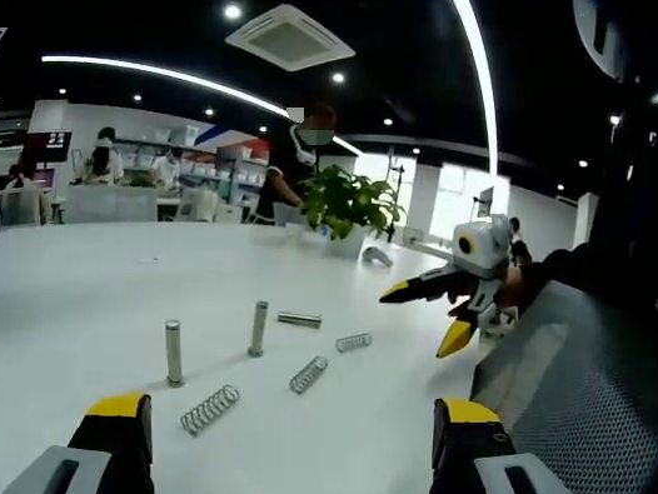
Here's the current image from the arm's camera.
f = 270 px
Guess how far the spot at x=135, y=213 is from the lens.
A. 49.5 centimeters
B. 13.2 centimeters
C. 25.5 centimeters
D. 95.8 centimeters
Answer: D
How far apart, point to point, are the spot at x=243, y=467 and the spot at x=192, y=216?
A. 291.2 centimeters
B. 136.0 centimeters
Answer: A
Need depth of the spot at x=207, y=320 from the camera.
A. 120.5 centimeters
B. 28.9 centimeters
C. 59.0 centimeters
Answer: B
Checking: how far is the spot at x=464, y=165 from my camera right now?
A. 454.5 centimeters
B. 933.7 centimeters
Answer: A
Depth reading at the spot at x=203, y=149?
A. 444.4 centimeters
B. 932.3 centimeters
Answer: A
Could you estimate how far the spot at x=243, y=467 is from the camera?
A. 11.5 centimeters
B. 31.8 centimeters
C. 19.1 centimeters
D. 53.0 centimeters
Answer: A
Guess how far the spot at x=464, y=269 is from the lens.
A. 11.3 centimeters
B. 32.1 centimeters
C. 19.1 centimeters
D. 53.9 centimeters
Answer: B
